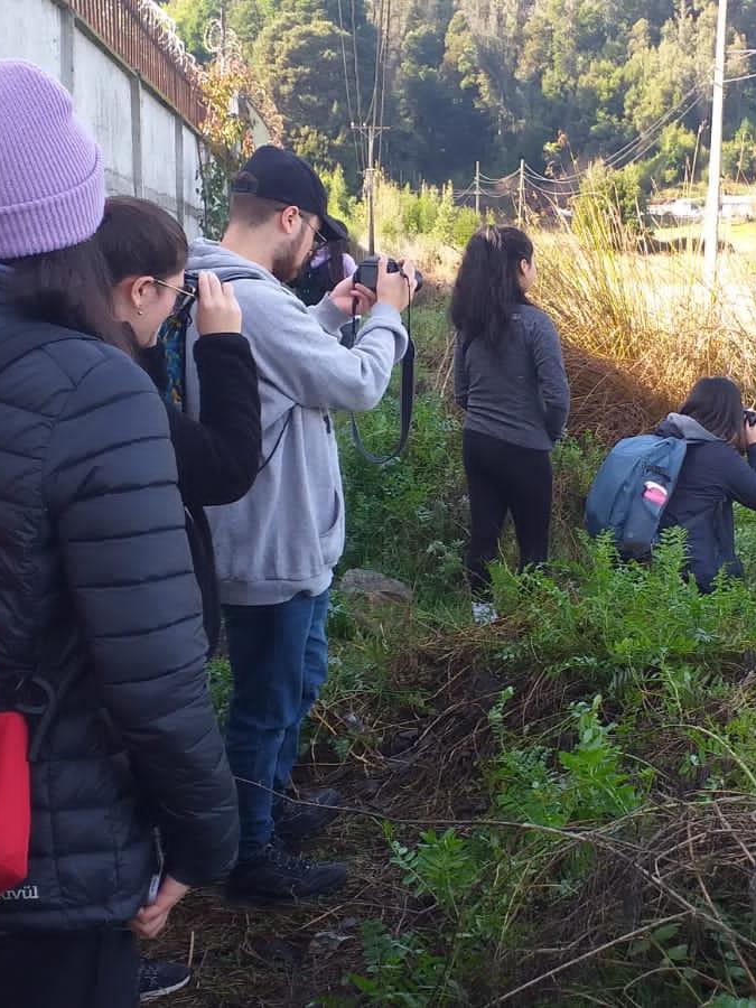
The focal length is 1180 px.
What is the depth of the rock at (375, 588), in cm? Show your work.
Edges: (340, 579), (413, 599)
Real size ~ 34.2 cm
Size in the image = sqrt((413 - 340)**2 + (599 - 579)**2) = 76 px
Distance = focal length * real size / size in the image = 1180 * 34.2 / 76 = 531.0 cm
